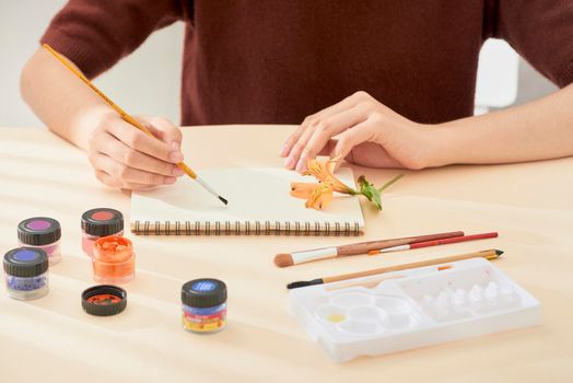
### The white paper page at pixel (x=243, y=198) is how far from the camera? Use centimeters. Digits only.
119.2

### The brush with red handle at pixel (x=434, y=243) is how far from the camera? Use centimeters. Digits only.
112.3

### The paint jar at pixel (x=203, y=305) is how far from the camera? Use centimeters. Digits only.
96.5

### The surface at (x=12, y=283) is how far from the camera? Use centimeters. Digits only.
101.1

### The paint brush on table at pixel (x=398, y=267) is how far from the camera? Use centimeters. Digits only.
106.7

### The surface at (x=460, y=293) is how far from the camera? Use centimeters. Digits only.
102.0

